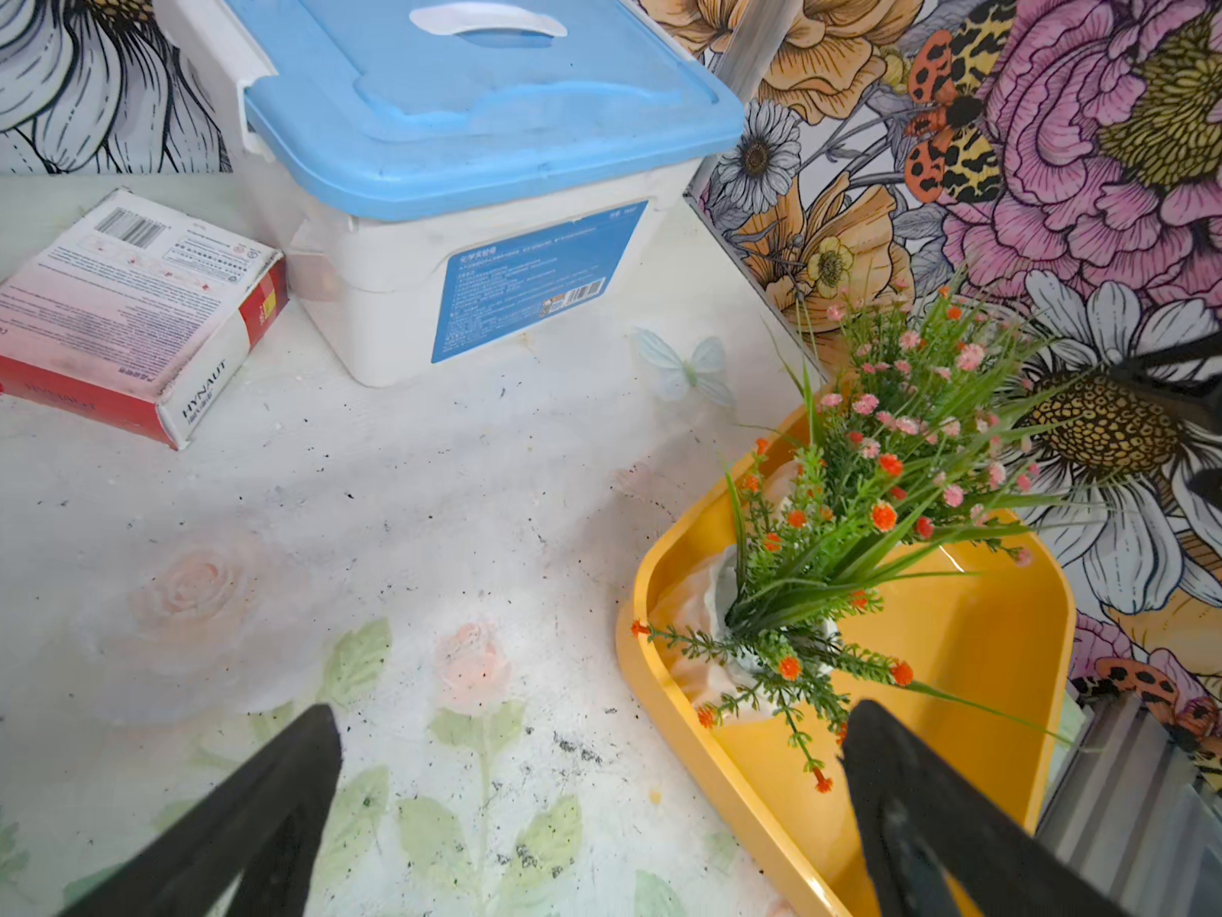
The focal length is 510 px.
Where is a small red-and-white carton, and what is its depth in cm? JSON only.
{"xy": [123, 326], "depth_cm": 28.7}
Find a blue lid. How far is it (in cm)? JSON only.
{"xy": [485, 103], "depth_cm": 27.3}
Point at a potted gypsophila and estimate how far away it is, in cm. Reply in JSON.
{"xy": [897, 482], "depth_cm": 25.8}
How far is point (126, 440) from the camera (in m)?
0.30
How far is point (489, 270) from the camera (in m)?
0.33
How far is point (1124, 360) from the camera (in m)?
0.43
